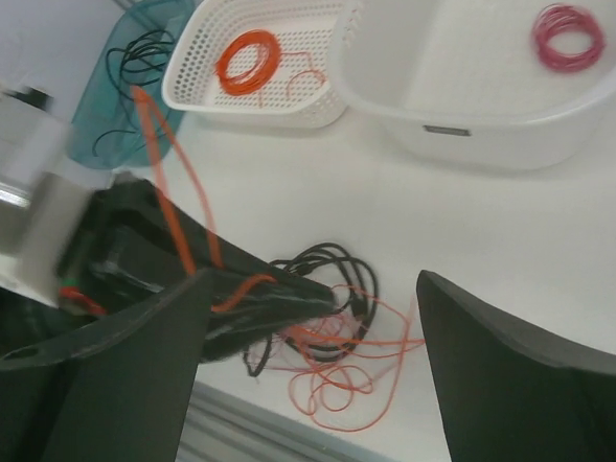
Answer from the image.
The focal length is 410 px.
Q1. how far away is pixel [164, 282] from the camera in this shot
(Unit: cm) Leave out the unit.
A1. 18.1

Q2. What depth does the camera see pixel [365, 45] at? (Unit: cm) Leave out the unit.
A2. 46.2

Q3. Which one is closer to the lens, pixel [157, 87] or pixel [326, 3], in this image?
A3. pixel [326, 3]

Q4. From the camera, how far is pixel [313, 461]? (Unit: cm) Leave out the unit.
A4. 46.0

